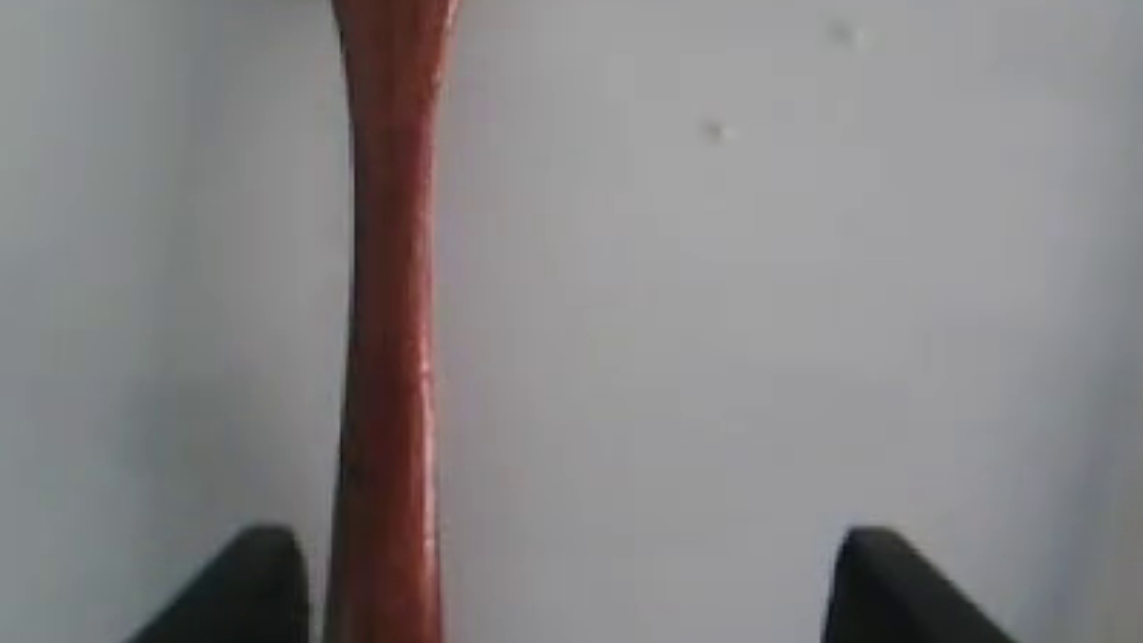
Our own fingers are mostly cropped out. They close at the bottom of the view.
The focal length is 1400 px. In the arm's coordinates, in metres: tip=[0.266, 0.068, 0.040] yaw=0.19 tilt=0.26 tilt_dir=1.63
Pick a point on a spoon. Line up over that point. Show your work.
Spoon: pixel (392, 361)
Going straight down, the gripper lands at: (558, 491)
Offset right in the picture: about -0.019 m
Offset up in the picture: about 0.018 m
Picture right, in the arm's axes = (cos(yaw), sin(yaw)) = (cos(0.19), sin(0.19)) = (0.982, 0.189)
Picture up, in the arm's axes = (-sin(yaw), cos(yaw)) = (-0.189, 0.982)
Move = offset right * picture right + offset up * picture up = -0.019 * (0.982, 0.189) + 0.018 * (-0.189, 0.982) = (-0.022, 0.014) m
Target = tip + move = (0.266, 0.068) + (-0.022, 0.014) = (0.244, 0.082) m
Length of the move = sqrt((-0.022)^2 + 0.014^2) = 0.026 m
Already lined up (within 0.02 m)? 0.026 >= 0.02, so no
